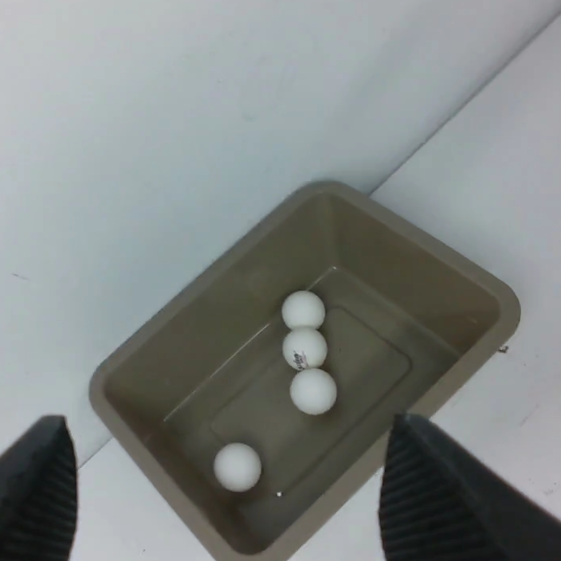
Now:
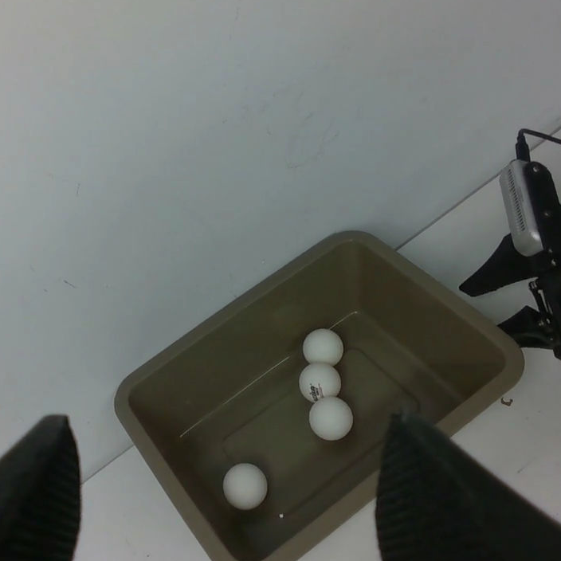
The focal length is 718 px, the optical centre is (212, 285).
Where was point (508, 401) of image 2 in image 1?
[504, 348]
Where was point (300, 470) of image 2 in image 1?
[292, 443]
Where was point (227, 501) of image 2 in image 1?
[220, 484]
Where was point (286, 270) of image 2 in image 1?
[258, 233]
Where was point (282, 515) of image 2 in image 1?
[280, 494]
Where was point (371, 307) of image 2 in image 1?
[351, 262]
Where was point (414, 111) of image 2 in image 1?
[380, 46]
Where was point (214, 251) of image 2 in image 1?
[178, 222]
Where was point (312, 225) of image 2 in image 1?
[281, 181]
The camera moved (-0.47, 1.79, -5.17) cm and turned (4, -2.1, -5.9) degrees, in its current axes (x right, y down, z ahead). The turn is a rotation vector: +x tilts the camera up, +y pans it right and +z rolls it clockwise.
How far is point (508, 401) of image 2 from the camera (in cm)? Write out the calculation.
Same point in image 1: (504, 348)
Lens distortion: small
Without the rotation = (504, 348) rotated by (-4, 2.1, 5.9) degrees = (527, 432)
Disparity in y = 432 - 401 = 31 px
Pixels from centre = 432 - 285 = 147 px
Depth = (focal length * move down - pixels from centre * move ahead) / disparity = (718 * 1.79 - 147 * (-5.17)) / 31 = (1285.22 - (-759.99)) / 31 = 2045.21 / 31 = 66.0 cm
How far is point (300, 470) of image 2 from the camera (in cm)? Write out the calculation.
Same point in image 1: (292, 443)
Lens distortion: small
Without the rotation = (292, 443) rotated by (-4, 2.1, 5.9) degrees = (301, 506)
Disparity in y = 506 - 470 = 36 px
Pixels from centre = 506 - 285 = 221 px
Depth = (focal length * move down - pixels from centre * move ahead) / disparity = (718 * 1.79 - 221 * (-5.17)) / 36 = (1285.22 - (-1142.57)) / 36 = 2427.79 / 36 = 67.4 cm
